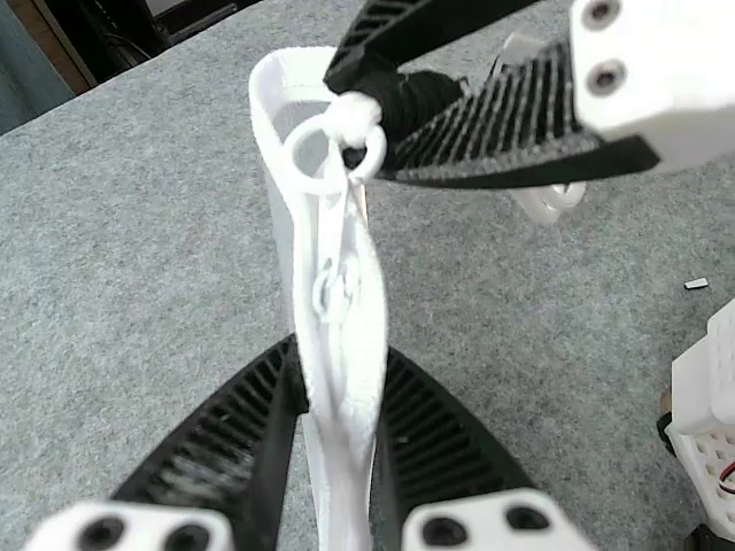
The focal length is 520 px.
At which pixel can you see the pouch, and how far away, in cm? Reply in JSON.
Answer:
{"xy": [332, 287], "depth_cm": 11.9}

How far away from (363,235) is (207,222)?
29.7 cm

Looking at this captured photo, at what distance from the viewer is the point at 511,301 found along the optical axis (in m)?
0.33

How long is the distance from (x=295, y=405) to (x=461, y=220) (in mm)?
277

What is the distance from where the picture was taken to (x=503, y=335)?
32.3 cm

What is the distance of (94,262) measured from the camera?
0.39 m

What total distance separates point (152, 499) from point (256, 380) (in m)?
0.04

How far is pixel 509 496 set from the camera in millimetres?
77

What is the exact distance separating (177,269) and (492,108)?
1.001 ft

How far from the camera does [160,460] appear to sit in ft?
0.29

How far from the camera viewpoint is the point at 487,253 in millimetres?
354

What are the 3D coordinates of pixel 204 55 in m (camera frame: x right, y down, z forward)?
(-0.143, -0.202, 0.495)

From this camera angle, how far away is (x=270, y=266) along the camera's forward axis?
1.203 feet

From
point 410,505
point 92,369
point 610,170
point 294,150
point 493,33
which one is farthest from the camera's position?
point 493,33

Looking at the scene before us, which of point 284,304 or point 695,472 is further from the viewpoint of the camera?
point 284,304

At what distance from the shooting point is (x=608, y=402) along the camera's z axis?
11.69 inches

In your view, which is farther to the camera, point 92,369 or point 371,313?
point 92,369

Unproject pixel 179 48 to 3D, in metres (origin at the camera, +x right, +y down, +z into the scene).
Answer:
(-0.170, -0.212, 0.505)
